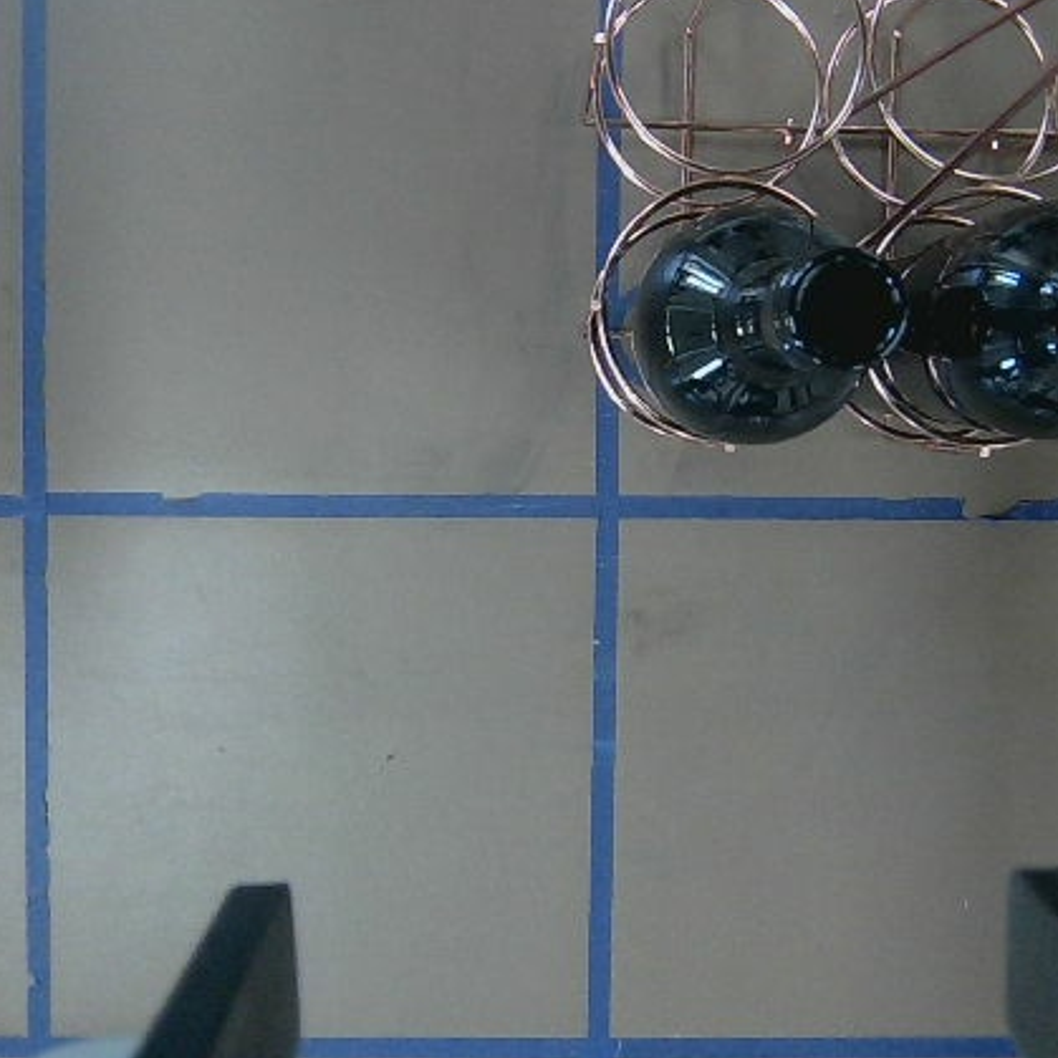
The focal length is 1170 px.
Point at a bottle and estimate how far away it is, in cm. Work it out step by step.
Location: (728, 339)
Endpoints: (670, 245), (844, 398)
Size in pixels = √((844 − 670)² + (398 − 245)²) = 232 px
True size ≈ 6.7 cm
Depth = focal length × true size ÷ size in pixels = 1170 × 6.7 ÷ 232 = 33.8 cm
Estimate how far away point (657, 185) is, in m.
0.50
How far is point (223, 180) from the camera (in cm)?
49.4
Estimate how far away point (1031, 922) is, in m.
0.14
